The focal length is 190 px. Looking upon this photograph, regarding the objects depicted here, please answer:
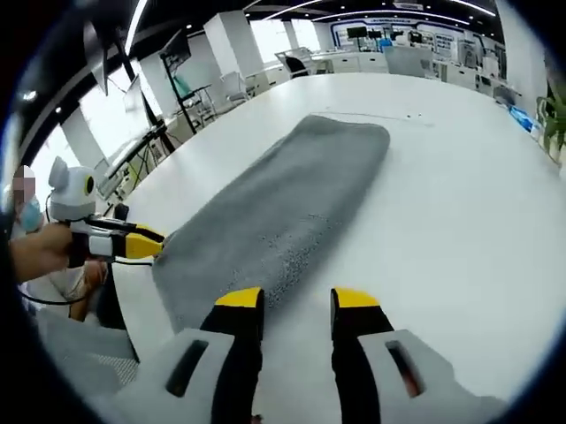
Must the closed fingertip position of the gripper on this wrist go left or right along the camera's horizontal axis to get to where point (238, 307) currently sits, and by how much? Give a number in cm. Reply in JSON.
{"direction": "left", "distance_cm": 3.9}

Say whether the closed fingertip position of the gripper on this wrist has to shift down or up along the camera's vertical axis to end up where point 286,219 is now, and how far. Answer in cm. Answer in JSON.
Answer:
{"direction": "up", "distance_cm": 4.4}

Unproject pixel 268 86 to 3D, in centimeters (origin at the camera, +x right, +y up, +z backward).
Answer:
(-53.2, 261.7, -339.8)

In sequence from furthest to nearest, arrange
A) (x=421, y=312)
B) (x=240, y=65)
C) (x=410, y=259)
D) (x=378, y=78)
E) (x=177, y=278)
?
(x=240, y=65) → (x=378, y=78) → (x=177, y=278) → (x=410, y=259) → (x=421, y=312)

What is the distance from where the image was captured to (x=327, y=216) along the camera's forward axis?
17.5 cm

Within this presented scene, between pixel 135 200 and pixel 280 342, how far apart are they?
1.788ft

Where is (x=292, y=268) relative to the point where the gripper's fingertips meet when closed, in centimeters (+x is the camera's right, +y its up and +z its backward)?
(-1.2, 0.5, -2.3)

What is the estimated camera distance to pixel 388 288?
0.130m

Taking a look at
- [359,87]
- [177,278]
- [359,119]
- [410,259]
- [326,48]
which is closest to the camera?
[410,259]

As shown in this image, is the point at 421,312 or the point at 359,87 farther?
the point at 359,87

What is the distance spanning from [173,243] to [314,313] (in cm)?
17.6

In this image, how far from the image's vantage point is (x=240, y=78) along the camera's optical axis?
2.661m

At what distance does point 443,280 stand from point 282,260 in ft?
0.479

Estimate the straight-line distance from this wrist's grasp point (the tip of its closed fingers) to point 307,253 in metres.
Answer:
0.035

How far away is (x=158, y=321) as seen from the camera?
153 millimetres

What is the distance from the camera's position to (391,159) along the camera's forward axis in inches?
9.14

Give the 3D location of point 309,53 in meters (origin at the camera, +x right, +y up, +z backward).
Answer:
(0.251, 2.326, -2.108)

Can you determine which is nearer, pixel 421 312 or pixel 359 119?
pixel 421 312

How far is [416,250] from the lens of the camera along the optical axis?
14.3cm

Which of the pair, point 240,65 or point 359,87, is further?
point 240,65

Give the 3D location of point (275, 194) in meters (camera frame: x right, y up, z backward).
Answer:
(-0.020, 0.015, -0.208)

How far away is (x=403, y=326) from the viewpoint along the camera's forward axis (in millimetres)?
105

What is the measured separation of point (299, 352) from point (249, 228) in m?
0.125

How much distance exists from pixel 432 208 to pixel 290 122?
35.4 cm

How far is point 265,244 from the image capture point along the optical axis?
0.167m

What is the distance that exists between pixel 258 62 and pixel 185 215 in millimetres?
4733

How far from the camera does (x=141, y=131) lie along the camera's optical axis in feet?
1.630
